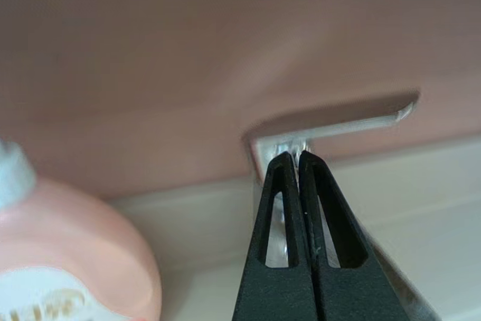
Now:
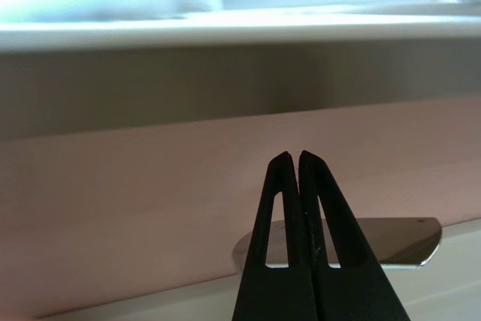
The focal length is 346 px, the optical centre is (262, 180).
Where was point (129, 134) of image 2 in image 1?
[151, 33]
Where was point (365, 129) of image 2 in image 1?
[361, 39]
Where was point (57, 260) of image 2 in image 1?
[94, 151]
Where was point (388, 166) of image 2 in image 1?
[383, 78]
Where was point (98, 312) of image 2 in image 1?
[129, 202]
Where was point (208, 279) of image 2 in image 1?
[221, 178]
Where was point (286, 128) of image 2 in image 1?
[288, 34]
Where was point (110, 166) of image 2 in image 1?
[136, 65]
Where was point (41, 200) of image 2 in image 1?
[80, 94]
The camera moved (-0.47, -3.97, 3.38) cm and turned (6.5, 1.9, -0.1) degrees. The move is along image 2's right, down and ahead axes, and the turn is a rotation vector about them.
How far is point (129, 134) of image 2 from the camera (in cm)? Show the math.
In image 1: (151, 33)
Lens distortion: small
Corrected for the turn = (151, 33) rotated by (-6.5, -1.9, 0.1) degrees = (143, 76)
Parallax in y = 76 - 134 = -58 px
Pixels from centre = 76 - 180 = -104 px
Depth = (focal length * move down - pixels from centre * move ahead) / parallax = (346 * (-3.97) - (-104) * 3.38) / (-58) = (-1373.62 - (-351.52)) / (-58) = -1022.1 / (-58) = 17.6 cm
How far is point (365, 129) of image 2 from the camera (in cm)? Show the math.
In image 1: (361, 39)
Lens distortion: small
Corrected for the turn = (361, 39) rotated by (-6.5, -1.9, 0.1) degrees = (345, 84)
Parallax in y = 84 - 129 = -45 px
Pixels from centre = 84 - 180 = -96 px
Depth = (focal length * move down - pixels from centre * move ahead) / parallax = (346 * (-3.97) - (-96) * 3.38) / (-45) = (-1373.62 - (-324.48)) / (-45) = -1049.14 / (-45) = 23.3 cm
